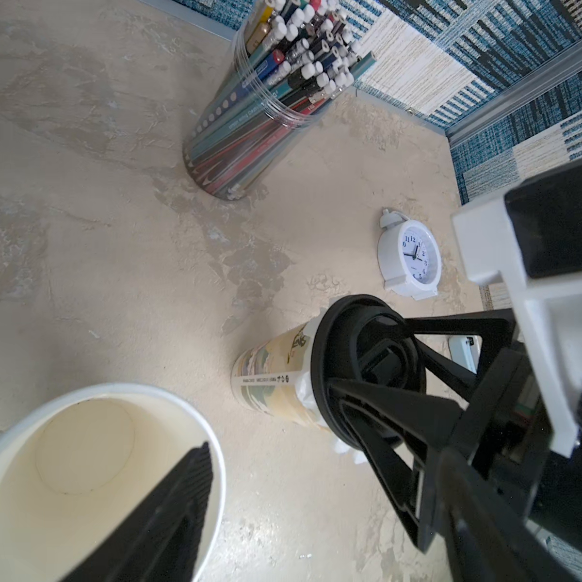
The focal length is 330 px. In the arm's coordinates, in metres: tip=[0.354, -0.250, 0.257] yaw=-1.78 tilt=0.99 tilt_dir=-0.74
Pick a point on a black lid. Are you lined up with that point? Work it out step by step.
Black lid: at (344, 343)
Going straight down, the gripper lands at: (152, 426)
Offset right in the image ≈ 0.063 m
Offset up in the image ≈ 0.048 m
Image right, in the arm's axes = (cos(yaw), sin(yaw)) = (cos(-1.78), sin(-1.78)) = (-0.208, -0.978)
Image up, in the arm's axes = (-sin(yaw), cos(yaw)) = (0.978, -0.208)
Move = offset right × image right + offset up × image up = 0.063 × (-0.208, -0.978) + 0.048 × (0.978, -0.208) = (0.034, -0.072) m
Goal = tip + move = (0.354, -0.250) + (0.034, -0.072) = (0.388, -0.322) m
Length of the move = √(0.034² + (-0.072)²) = 0.080 m
Lined up (within 0.02 m)? 0.080 ≥ 0.02, so no
